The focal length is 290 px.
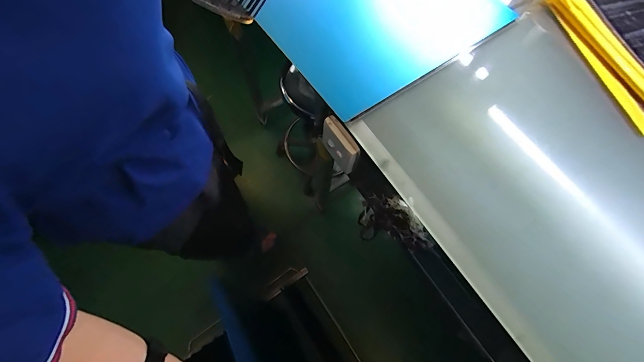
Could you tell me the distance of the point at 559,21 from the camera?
0.580 meters

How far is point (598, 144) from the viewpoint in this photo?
58.3cm

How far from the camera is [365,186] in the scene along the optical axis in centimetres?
55.7

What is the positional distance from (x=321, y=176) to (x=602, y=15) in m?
0.867

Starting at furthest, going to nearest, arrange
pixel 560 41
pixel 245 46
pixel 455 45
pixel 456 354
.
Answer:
pixel 456 354, pixel 245 46, pixel 455 45, pixel 560 41

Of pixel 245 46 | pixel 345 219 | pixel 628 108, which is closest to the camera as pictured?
pixel 628 108

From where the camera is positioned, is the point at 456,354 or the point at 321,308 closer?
the point at 321,308

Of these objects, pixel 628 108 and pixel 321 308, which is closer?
pixel 628 108

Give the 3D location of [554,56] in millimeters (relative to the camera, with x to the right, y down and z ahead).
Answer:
(497, -267, 620)

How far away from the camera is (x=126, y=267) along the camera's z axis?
68.5 centimetres

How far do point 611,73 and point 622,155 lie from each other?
5.96 inches

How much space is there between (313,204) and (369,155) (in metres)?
0.922

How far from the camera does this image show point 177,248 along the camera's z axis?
22.54 inches

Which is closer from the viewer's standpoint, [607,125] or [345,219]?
[607,125]

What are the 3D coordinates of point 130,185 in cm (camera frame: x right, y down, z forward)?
(-21.6, 0.5, 32.6)

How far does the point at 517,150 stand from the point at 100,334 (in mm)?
920

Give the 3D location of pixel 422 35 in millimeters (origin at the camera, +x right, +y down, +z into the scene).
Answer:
(277, -403, 799)

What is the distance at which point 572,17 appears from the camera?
55.7 cm

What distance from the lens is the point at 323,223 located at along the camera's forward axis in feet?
4.389

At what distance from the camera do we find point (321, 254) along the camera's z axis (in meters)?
1.335

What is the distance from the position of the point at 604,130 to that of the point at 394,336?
94.3cm

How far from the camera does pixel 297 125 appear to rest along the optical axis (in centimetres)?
119.0

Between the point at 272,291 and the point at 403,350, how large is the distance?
595 mm
